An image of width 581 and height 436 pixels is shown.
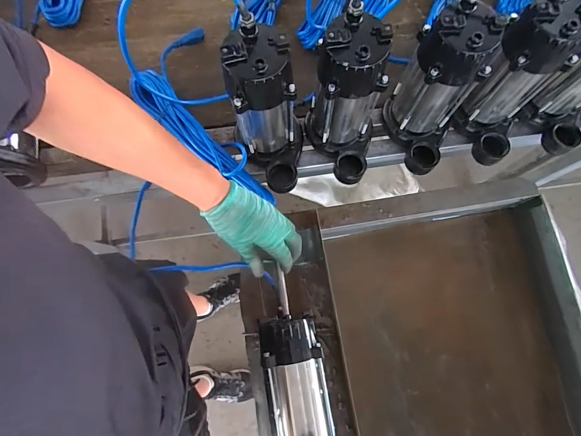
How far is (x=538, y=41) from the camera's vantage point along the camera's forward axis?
1.468 feet

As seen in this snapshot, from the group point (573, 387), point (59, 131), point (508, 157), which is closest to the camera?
point (59, 131)

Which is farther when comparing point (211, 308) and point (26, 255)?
point (211, 308)

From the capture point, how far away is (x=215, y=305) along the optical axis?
127.5 cm

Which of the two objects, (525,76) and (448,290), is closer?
(525,76)

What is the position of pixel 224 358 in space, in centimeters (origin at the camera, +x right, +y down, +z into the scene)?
(-25.8, 55.2, 132.1)

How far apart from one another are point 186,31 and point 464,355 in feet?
2.935

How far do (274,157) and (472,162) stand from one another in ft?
2.860

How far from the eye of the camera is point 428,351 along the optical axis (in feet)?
2.388

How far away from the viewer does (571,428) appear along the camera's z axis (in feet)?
1.979

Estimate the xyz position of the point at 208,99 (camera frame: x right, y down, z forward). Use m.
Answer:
(-0.149, -0.214, 0.620)

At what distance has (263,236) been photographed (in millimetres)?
468

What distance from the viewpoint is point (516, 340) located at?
2.253 feet

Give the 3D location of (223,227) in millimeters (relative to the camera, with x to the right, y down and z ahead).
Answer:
(-93, 13, 474)

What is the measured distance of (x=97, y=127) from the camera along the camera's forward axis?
0.380m

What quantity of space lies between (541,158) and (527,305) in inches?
23.12

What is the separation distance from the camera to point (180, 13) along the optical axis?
2.386 feet

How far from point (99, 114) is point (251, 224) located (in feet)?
0.712

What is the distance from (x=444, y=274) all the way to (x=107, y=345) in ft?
2.207

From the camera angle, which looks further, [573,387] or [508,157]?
[508,157]

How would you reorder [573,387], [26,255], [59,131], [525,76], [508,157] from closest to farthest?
[26,255] → [59,131] → [525,76] → [573,387] → [508,157]

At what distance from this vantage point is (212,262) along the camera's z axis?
4.655 feet

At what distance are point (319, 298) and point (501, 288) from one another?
432 mm
